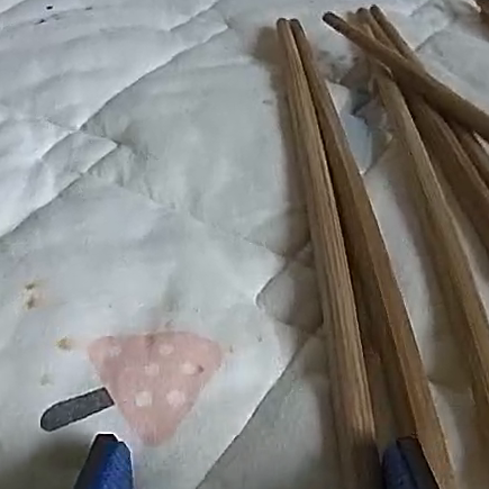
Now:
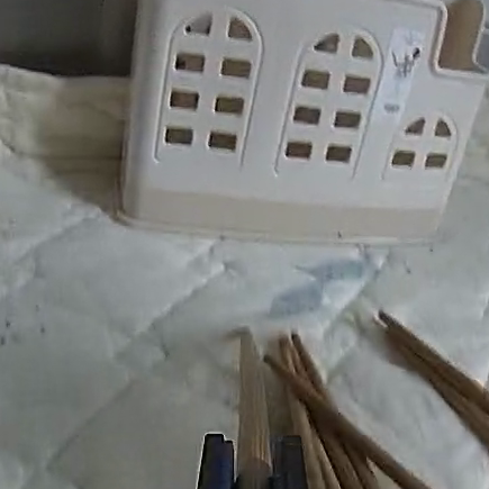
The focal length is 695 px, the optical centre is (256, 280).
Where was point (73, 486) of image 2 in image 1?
[111, 141]
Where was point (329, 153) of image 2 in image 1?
out of view
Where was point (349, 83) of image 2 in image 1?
out of view
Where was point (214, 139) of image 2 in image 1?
out of view
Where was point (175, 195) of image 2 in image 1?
out of view
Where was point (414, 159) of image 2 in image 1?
out of view
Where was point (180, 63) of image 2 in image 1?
out of view
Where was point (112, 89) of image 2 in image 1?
out of view
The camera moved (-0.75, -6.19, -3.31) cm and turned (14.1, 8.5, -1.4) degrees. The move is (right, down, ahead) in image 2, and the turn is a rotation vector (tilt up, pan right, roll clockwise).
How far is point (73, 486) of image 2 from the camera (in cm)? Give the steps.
Match in image 1: (111, 141)
Lens distortion: too large to triangulate
Depth by eye ~ 21.6 cm
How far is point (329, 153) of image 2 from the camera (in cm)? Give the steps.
Match in image 1: out of view, so can't triangulate
Depth by eye ~ 35.5 cm
